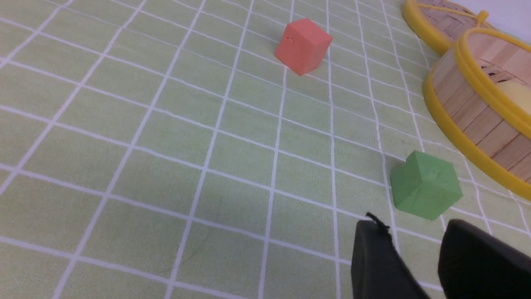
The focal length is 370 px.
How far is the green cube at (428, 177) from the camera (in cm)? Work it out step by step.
True span: about 4.8 cm
Endpoints: (415, 215), (436, 157)
Apparent span = sqrt((436 - 415)^2 + (215 - 157)^2) = 62 px
Distance = focal length * true span / apparent span = 370 * 4.8 / 62 = 28.6 cm
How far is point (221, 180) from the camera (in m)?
0.247
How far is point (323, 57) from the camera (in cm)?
38.0
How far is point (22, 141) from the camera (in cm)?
21.4
